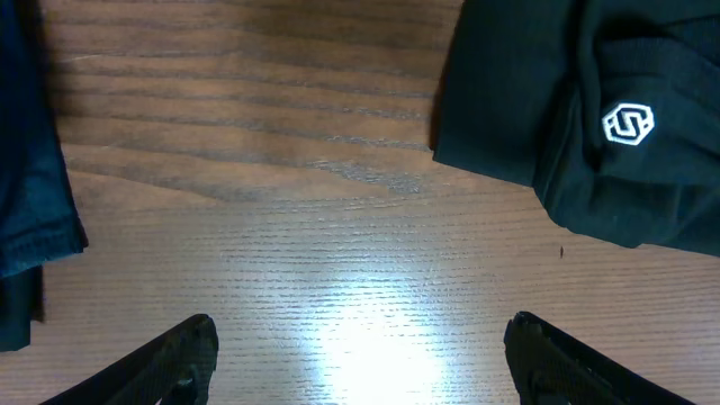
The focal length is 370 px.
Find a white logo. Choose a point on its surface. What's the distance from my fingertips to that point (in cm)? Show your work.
Where the fingertips would meet: pixel (359, 332), depth ≈ 9.5 cm
White logo: pixel (628, 122), depth ≈ 14.9 cm
Forward = object depth − fingertip depth = 14.9 − 9.5 = 5.4 cm
Right of the fingertips ≈ 11.0 cm
Down from the fingertips ≈ -6.7 cm
Distance = √(forward² + right² + down²) = √(5.4² + 11.0² + (-6.7)²) = 14.0 cm
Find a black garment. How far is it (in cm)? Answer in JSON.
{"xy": [560, 60], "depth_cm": 17.2}
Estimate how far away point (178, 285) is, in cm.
19.1
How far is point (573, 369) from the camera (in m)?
0.067
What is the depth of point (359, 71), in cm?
17.5
